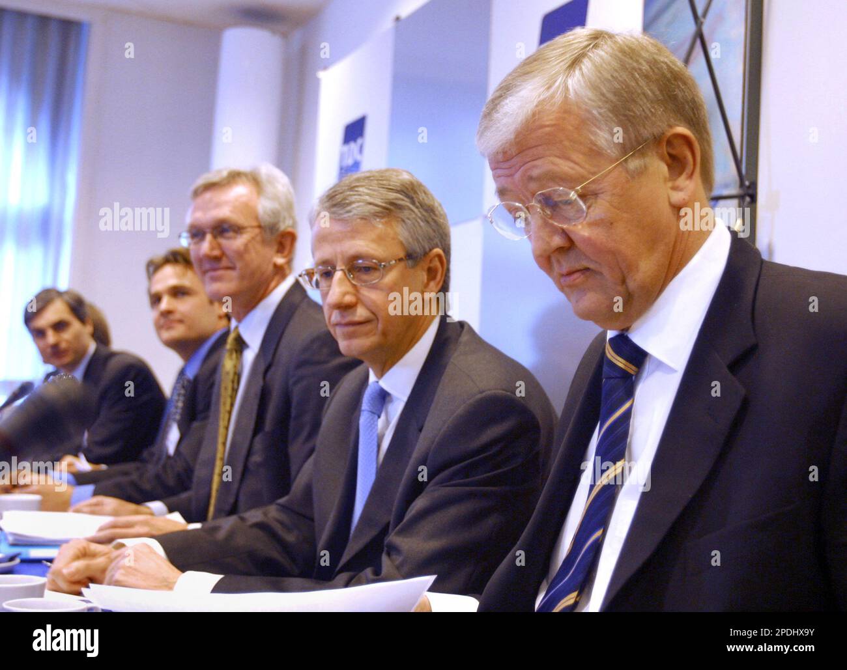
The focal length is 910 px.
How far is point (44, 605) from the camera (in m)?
1.311
